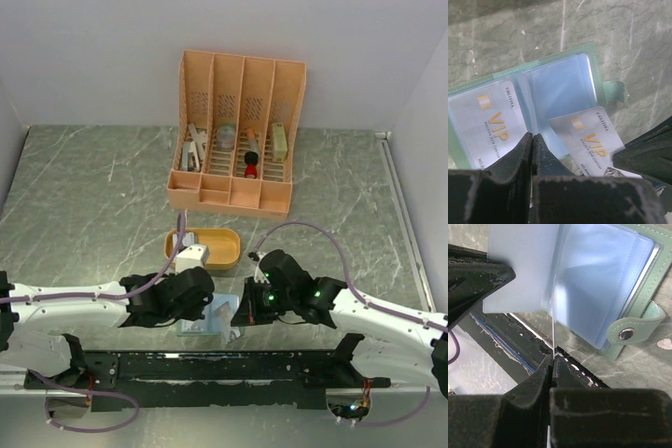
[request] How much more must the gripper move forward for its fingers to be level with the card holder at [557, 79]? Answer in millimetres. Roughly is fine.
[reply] 60 millimeters
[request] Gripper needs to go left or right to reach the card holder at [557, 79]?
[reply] right
